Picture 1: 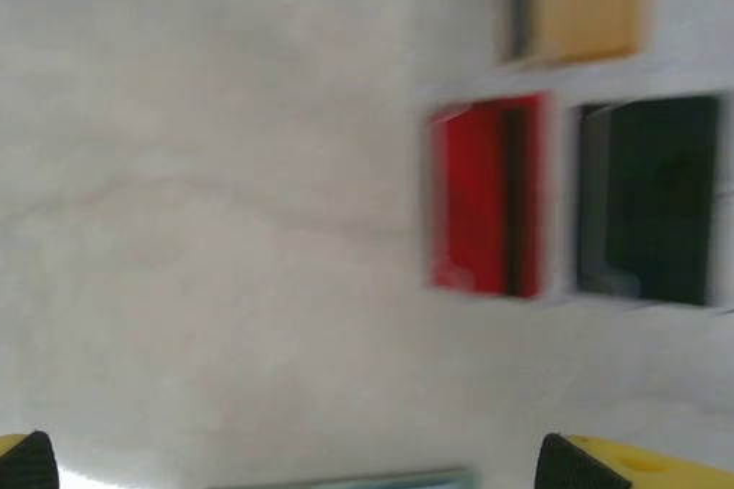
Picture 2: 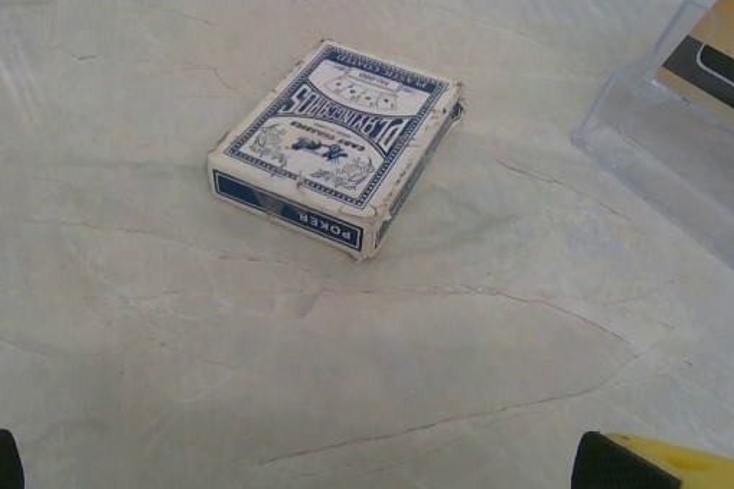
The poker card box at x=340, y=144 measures 6.7 cm across.
